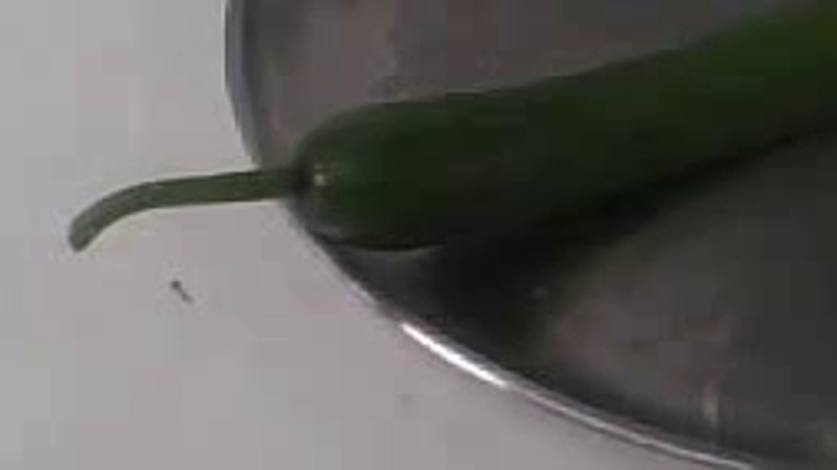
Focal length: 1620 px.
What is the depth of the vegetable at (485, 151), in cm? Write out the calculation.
Real size ≈ 2.8 cm
Opposite edges: (471, 90), (506, 238)
Size in the image = √((506 − 471)² + (238 − 90)²) = 152 px
Depth = focal length × real size / size in the image = 1620 × 2.8 / 152 = 29.8 cm
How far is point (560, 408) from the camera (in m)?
0.27
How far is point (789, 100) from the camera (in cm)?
31.4
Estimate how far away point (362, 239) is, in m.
0.29
